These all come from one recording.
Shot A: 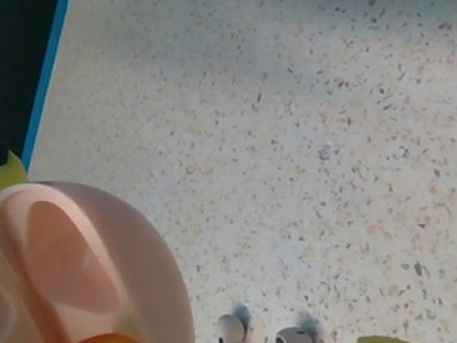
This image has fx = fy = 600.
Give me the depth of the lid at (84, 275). approximately 3.5 inches
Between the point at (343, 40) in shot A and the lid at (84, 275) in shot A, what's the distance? approximately 8.3 inches
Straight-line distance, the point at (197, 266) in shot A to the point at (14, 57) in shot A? approximately 18.3 inches
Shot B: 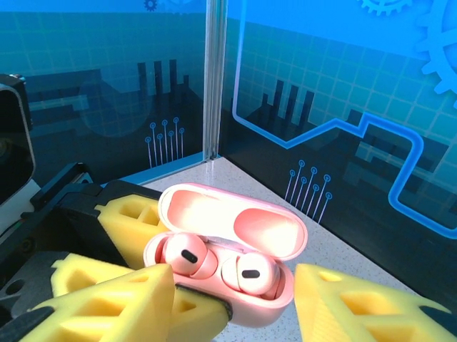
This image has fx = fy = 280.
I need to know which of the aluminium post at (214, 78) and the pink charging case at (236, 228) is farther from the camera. the aluminium post
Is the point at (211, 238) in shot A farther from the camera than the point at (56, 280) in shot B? yes
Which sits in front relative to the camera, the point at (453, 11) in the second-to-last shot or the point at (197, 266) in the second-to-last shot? the point at (453, 11) in the second-to-last shot
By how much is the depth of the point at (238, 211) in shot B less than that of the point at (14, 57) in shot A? 23.4 inches
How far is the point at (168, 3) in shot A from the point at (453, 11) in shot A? approximately 9.9 inches
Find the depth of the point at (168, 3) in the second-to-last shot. approximately 17.0 inches
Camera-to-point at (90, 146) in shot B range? approximately 27.3 inches
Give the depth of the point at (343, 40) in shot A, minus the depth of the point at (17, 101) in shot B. 6.5 inches
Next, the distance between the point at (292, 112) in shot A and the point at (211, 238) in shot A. approximately 3.6 inches
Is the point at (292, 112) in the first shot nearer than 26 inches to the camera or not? yes
